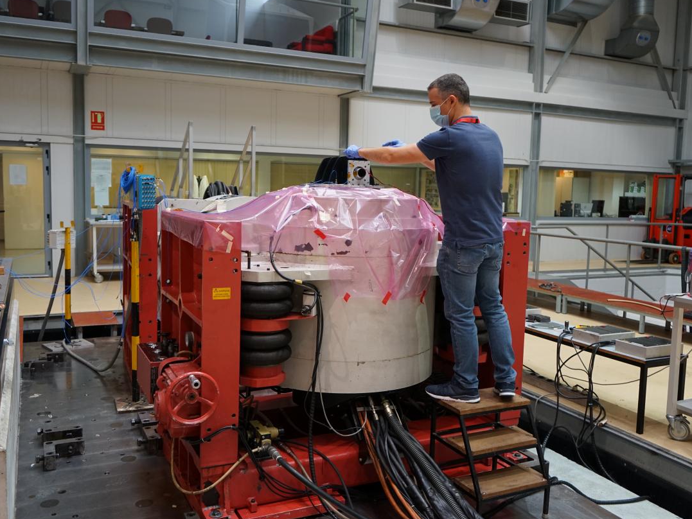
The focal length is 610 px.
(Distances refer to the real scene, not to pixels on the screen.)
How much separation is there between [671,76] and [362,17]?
29.7 ft

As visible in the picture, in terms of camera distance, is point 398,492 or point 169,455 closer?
point 398,492

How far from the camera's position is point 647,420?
4.03m

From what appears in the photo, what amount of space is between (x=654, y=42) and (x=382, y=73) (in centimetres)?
667

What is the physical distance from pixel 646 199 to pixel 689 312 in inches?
401

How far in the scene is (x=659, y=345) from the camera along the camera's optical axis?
391cm

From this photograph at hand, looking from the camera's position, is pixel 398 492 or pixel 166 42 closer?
pixel 398 492

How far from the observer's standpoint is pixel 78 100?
9053 millimetres

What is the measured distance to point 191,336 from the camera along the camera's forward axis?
3.25 m

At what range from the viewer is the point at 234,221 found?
267 centimetres

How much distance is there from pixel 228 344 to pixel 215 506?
73 cm

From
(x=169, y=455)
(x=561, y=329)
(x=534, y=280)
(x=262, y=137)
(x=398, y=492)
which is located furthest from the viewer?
(x=262, y=137)

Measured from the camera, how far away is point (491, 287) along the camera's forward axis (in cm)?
308

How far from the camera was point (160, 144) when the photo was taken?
9600 mm

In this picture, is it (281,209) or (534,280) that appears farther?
(534,280)

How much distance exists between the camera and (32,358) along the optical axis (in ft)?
16.0

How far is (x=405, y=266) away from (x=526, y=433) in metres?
1.01

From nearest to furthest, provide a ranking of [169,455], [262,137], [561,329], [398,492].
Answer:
[398,492], [169,455], [561,329], [262,137]

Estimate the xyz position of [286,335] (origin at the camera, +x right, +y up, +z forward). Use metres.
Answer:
(-0.27, -0.35, 2.78)

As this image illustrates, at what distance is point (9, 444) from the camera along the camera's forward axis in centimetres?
224

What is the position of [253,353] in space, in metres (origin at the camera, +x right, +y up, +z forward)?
(-0.41, -0.42, 2.71)

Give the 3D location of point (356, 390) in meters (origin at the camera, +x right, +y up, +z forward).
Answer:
(0.05, -0.63, 2.96)

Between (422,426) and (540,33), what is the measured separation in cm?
1138
